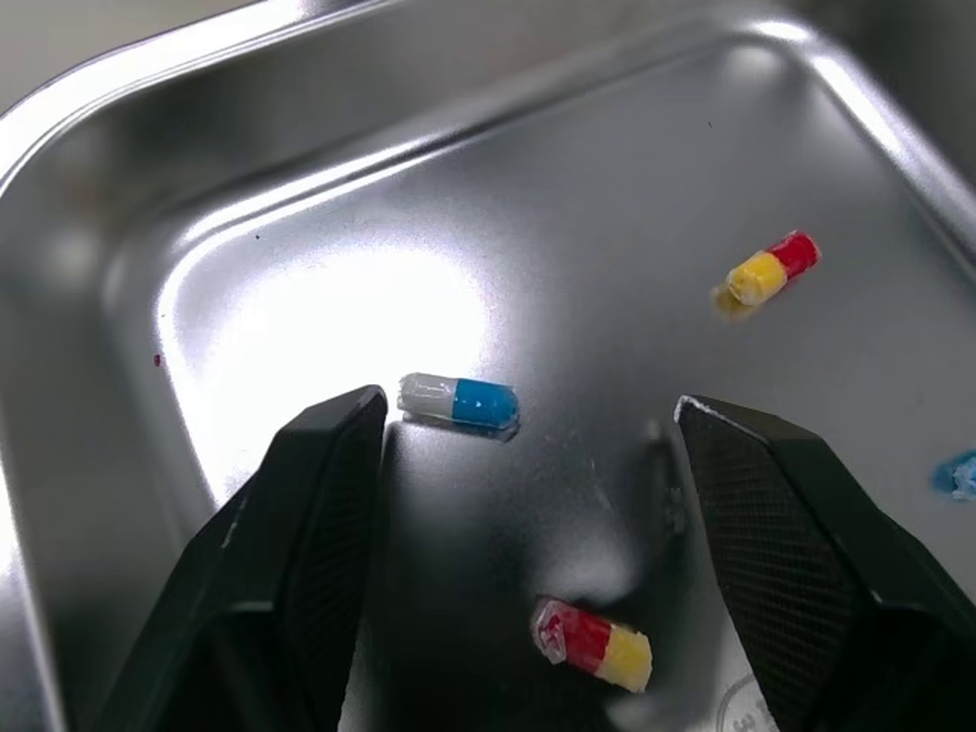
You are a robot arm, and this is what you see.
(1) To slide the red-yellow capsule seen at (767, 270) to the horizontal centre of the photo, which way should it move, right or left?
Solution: left
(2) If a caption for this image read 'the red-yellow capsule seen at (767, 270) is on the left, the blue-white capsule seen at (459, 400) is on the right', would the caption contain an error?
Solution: yes
